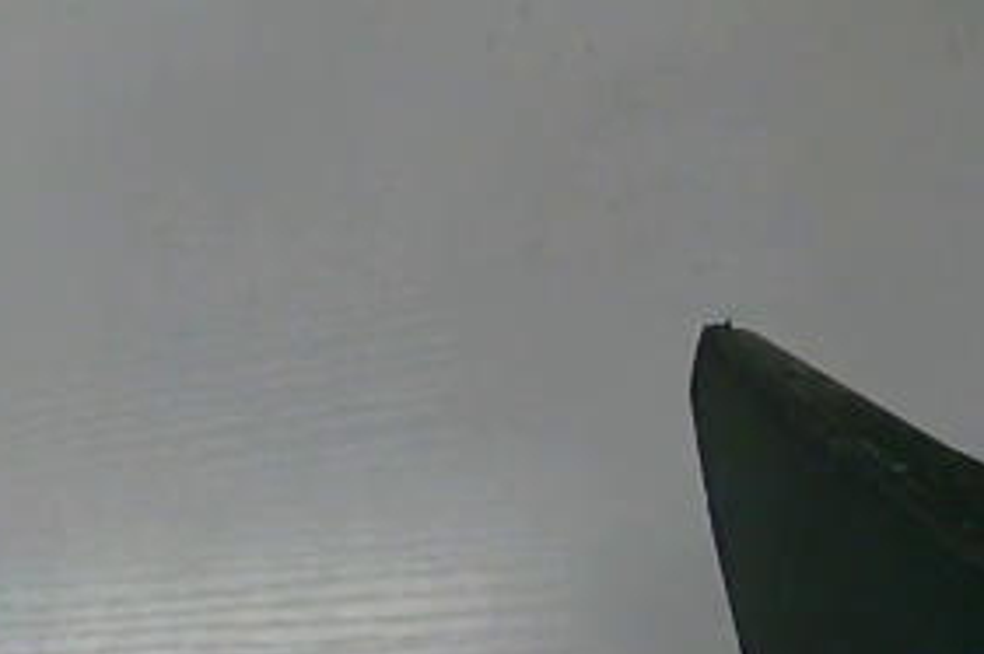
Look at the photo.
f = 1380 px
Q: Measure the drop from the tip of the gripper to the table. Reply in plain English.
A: I'd estimate 21.4cm.
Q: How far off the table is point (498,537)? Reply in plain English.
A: Its height is 0.0cm.
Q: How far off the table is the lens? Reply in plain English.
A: The camera is at 35.3cm.
